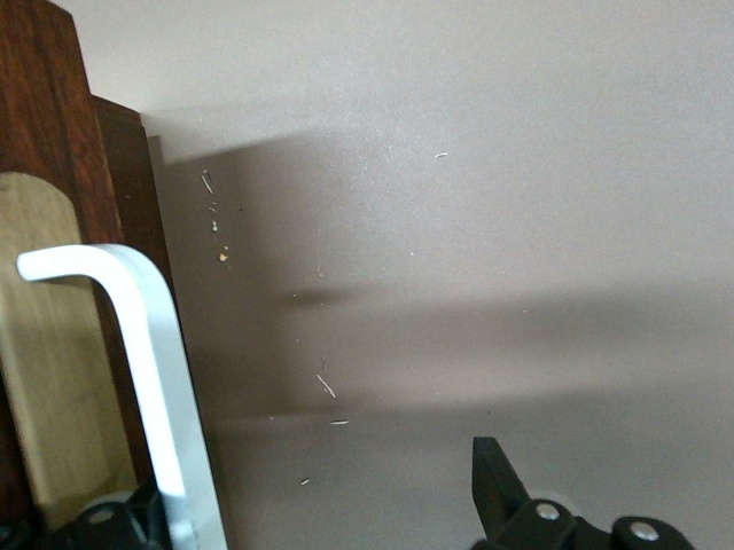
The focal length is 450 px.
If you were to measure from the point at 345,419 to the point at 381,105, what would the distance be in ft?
0.604

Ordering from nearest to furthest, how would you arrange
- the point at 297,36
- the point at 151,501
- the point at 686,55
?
the point at 151,501, the point at 686,55, the point at 297,36

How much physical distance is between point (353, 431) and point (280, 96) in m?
0.202

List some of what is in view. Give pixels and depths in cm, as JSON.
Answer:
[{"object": "handle", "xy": [149, 378], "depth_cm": 11.0}, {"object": "drawer", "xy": [46, 367], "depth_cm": 12.1}]

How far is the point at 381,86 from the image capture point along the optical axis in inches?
9.47

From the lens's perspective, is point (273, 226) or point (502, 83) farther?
point (273, 226)

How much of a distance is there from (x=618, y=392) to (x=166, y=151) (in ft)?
0.966

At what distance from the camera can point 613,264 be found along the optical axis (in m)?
0.230

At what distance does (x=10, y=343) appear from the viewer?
0.378 feet

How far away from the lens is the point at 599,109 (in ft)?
0.728

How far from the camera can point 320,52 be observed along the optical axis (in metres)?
0.244

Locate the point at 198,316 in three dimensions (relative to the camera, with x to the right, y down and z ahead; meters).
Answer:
(-0.108, 0.023, 0.280)

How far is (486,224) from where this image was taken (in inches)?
9.45

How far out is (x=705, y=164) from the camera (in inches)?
8.50

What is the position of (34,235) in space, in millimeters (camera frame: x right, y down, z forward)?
(-94, -12, 123)

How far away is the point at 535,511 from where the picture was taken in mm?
103

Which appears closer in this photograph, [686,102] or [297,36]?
[686,102]

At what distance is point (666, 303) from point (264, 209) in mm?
225
